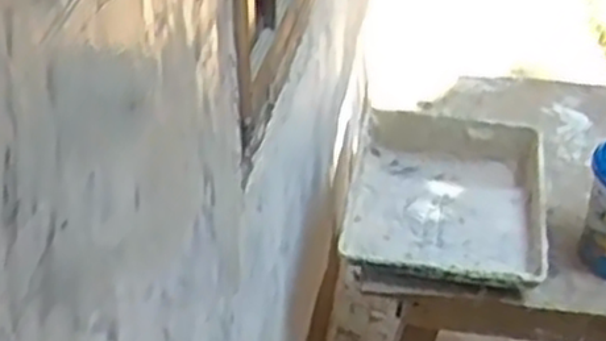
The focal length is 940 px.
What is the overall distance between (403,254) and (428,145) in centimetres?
29.9

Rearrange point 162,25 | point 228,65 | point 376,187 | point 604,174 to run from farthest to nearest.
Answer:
point 376,187 > point 604,174 > point 228,65 > point 162,25

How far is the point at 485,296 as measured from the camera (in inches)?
49.20

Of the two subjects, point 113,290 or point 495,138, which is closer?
point 113,290

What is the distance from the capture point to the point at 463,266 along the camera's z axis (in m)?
1.234

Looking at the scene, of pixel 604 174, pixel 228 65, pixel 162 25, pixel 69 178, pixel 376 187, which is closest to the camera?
pixel 69 178

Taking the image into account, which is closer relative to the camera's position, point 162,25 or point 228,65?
point 162,25

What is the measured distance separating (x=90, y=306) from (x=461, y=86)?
1.271m

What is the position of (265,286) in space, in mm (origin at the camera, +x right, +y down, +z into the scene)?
(-45, 139, 1130)

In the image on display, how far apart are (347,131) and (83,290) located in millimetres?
1479

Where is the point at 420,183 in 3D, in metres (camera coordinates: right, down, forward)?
(0.181, 0.020, 1.437)

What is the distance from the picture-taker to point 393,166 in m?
1.485

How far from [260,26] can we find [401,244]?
1.246 feet

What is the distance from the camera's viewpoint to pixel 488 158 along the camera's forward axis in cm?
151.8

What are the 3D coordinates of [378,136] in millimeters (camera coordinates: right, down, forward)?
(124, -56, 1542)

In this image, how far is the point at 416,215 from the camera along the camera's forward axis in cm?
135.8

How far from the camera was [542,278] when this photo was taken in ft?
4.055

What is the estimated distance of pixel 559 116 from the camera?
1.673m

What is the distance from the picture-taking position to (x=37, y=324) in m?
0.482

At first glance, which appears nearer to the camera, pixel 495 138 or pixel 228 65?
pixel 228 65

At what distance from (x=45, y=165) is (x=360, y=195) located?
0.935 metres

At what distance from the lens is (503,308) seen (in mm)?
1259

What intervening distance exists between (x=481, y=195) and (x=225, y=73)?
67.3 cm
